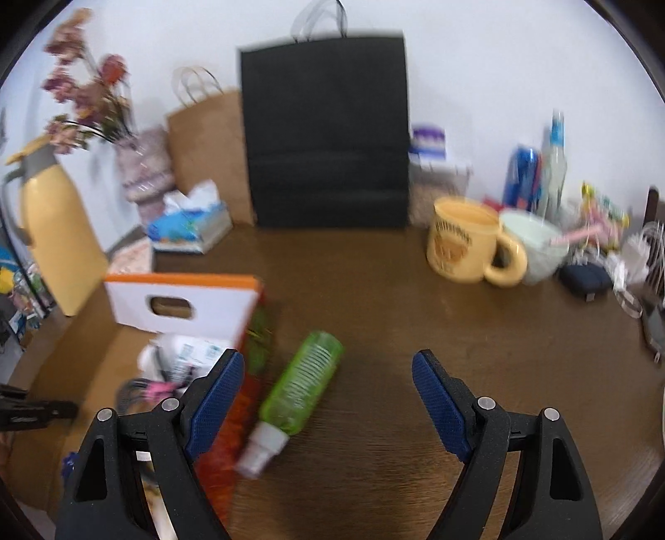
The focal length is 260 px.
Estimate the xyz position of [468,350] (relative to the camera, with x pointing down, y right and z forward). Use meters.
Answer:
(0.066, 0.134, 0.212)

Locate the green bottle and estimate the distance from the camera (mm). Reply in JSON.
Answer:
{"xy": [304, 382], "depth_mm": 174}

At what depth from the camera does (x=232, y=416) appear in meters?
0.136

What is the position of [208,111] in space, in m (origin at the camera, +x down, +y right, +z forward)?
(-0.315, -0.222, 0.355)

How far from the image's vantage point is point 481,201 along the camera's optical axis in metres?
0.455

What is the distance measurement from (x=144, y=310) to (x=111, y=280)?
2.41 inches

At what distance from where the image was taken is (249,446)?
13.8 centimetres

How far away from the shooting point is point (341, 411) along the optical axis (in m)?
0.180

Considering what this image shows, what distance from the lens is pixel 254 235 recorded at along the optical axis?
42.3cm

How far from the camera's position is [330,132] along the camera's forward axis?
0.326 m

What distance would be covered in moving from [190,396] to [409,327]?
214mm

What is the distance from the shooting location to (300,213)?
406 millimetres

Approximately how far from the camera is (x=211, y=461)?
107 mm

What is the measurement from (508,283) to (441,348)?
0.453 ft

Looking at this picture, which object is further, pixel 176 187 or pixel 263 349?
pixel 176 187

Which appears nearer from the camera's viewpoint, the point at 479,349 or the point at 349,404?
the point at 349,404

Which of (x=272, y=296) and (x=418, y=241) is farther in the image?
(x=418, y=241)

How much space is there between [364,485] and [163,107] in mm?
709
